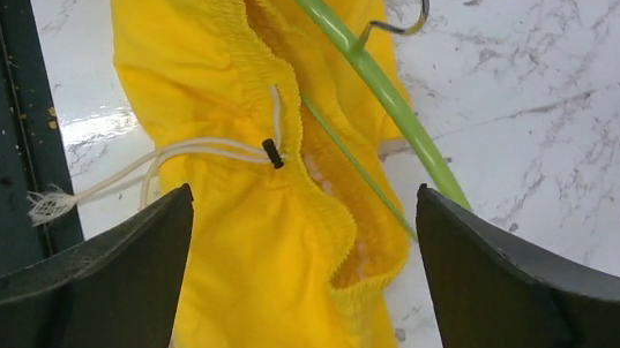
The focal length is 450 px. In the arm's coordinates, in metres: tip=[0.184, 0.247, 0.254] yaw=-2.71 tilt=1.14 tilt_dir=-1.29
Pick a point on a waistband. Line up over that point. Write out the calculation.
Waistband: at (348, 250)
Where the gripper would land: (226, 228)
Error right in the image ≈ 0.089 m
Error up in the image ≈ -0.017 m
Image right, in the arm's axes = (cos(yaw), sin(yaw)) = (cos(-2.71), sin(-2.71)) = (-0.908, -0.418)
Image up, in the arm's axes = (-sin(yaw), cos(yaw)) = (0.418, -0.908)
Move = error right × image right + error up × image up = 0.089 × (-0.908, -0.418) + (-0.017) × (0.418, -0.908) = (-0.088, -0.022) m
Goal = tip + move = (0.184, 0.247) + (-0.088, -0.022) = (0.096, 0.225) m
Distance to move = √((-0.088)² + (-0.022)²) = 0.091 m
Lined up before the move (within 0.02 m)? 0.091 ≥ 0.02, so no
